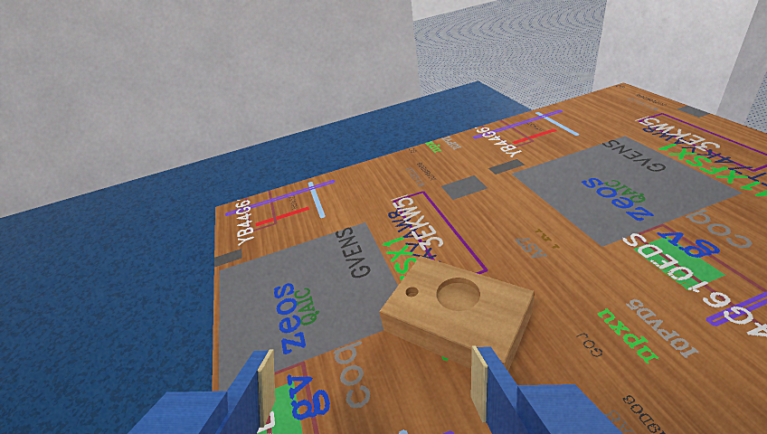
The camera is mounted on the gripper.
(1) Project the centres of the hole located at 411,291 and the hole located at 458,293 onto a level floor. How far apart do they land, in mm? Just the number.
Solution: 24
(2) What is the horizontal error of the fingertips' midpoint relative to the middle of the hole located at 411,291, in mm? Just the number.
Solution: 65
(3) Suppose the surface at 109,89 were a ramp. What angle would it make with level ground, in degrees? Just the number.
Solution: 90
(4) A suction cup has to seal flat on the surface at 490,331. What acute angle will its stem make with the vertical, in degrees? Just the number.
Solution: 0
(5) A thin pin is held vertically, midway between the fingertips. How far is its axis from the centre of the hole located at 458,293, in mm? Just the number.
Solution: 70
